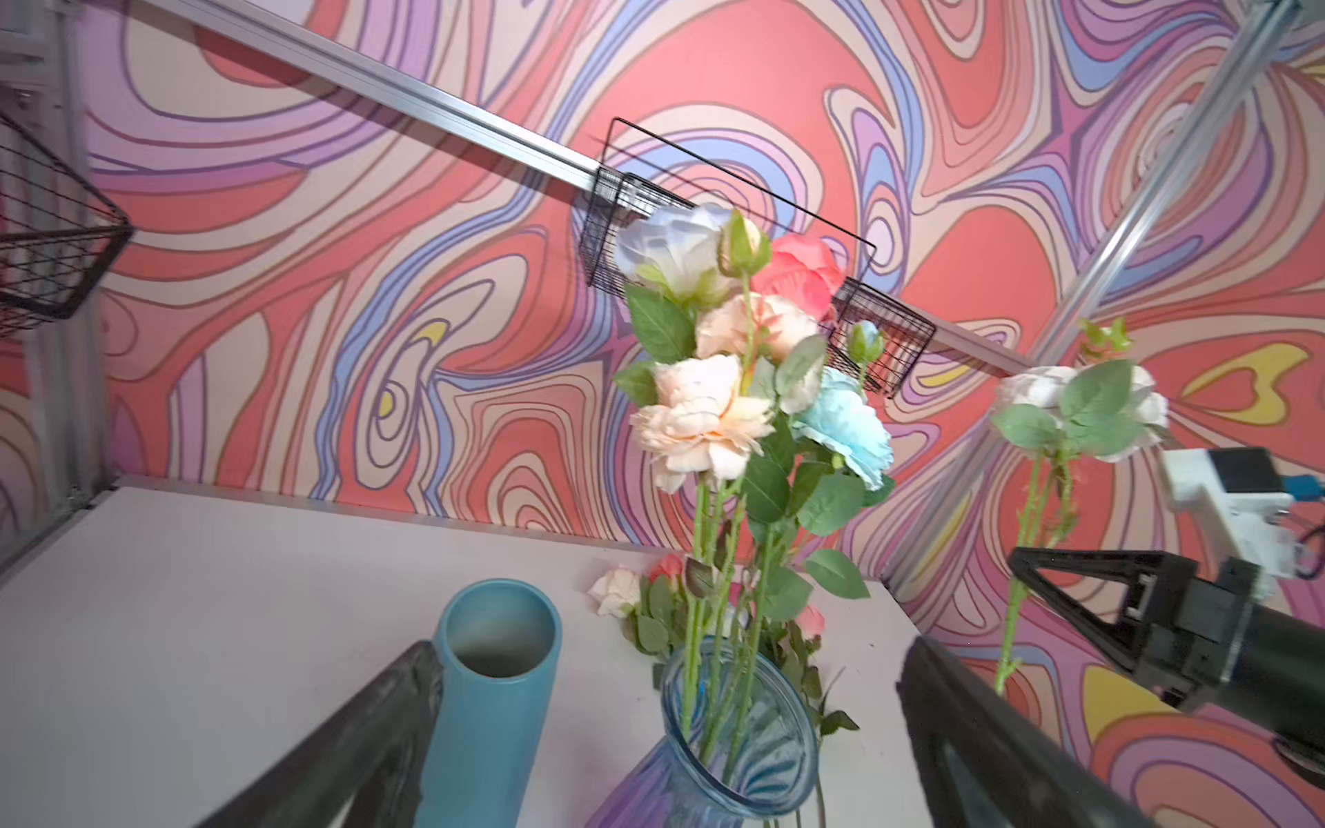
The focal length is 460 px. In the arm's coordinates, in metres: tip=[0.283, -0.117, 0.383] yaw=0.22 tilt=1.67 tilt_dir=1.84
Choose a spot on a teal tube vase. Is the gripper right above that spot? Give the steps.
Teal tube vase: pixel (495, 682)
Going straight down, the gripper lands: below the image
Error right in the image ≈ -0.033 m
Error up in the image ≈ 0.111 m
Image right, in the arm's axes = (cos(yaw), sin(yaw)) = (cos(0.22), sin(0.22)) = (0.976, 0.218)
Image up, in the arm's axes = (-sin(yaw), cos(yaw)) = (-0.218, 0.976)
Move = error right · image right + error up · image up = -0.033 · (0.976, 0.218) + 0.111 · (-0.218, 0.976) = (-0.056, 0.101) m
Target = tip + move = (0.283, -0.117) + (-0.056, 0.101) = (0.227, -0.016) m
Length of the move = √((-0.056)² + 0.101²) = 0.115 m
Lined up (within 0.02 m)? 0.115 ≥ 0.02, so no
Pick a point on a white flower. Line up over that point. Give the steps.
White flower: pixel (1076, 408)
Going straight down, the gripper lands: below the image
Error right in the image ≈ 0.306 m
Error up in the image ≈ 0.254 m
Image right, in the arm's axes = (cos(yaw), sin(yaw)) = (cos(0.22), sin(0.22)) = (0.976, 0.218)
Image up, in the arm's axes = (-sin(yaw), cos(yaw)) = (-0.218, 0.976)
Move = error right · image right + error up · image up = 0.306 · (0.976, 0.218) + 0.254 · (-0.218, 0.976) = (0.243, 0.315) m
Target = tip + move = (0.283, -0.117) + (0.243, 0.315) = (0.526, 0.198) m
Length of the move = √(0.243² + 0.315²) = 0.398 m
Lined up before moving (within 0.02 m)? 0.398 ≥ 0.02, so no
